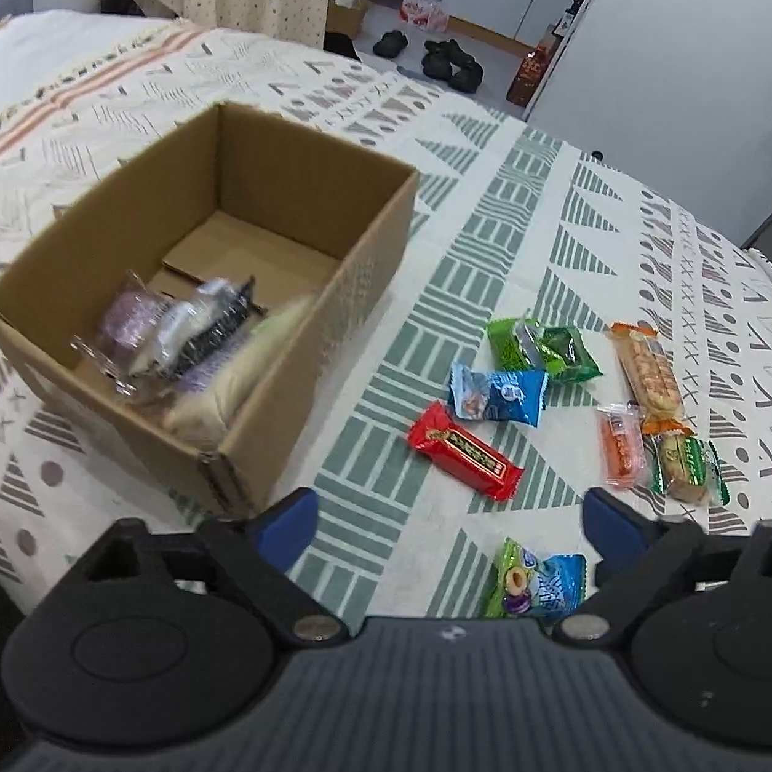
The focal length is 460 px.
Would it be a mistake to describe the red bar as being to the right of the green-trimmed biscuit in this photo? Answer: yes
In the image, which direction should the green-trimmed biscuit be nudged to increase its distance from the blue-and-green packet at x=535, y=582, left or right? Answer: right
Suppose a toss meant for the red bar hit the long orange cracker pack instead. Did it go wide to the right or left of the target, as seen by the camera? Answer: right
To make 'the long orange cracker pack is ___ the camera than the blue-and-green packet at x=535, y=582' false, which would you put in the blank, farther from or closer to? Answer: closer to
